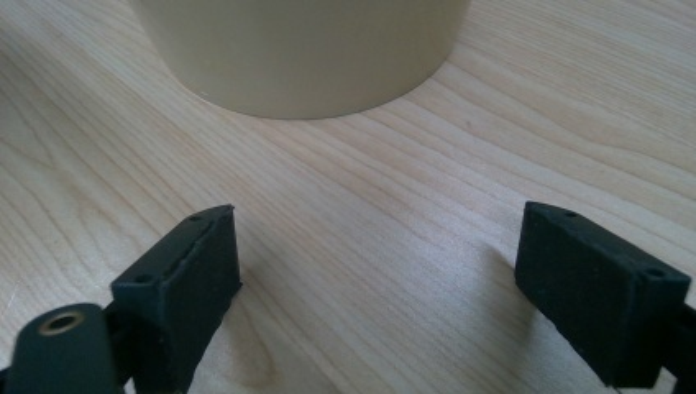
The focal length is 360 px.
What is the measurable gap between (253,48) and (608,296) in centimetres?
10.5

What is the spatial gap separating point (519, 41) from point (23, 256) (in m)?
0.20

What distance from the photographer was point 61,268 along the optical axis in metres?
0.10

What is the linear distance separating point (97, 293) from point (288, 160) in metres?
0.07

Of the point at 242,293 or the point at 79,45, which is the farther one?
the point at 79,45

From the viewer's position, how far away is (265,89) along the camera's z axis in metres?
0.12

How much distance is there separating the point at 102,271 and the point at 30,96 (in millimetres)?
86

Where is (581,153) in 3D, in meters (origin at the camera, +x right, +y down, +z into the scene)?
(0.082, -0.015, 0.124)

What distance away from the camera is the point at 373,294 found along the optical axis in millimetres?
100

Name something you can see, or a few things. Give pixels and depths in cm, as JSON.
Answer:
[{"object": "beige wall", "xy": [304, 56], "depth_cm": 10.7}]

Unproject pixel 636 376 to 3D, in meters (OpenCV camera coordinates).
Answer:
(0.052, 0.033, 0.064)

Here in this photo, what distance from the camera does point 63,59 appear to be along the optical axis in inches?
5.75

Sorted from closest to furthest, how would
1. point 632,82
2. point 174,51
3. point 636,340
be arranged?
point 636,340 → point 174,51 → point 632,82

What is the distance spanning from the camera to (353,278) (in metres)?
0.10

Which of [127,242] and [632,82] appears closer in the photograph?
[127,242]

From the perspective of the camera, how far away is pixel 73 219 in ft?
0.36

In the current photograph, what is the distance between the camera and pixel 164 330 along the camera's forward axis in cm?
5.5

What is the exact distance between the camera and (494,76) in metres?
0.14
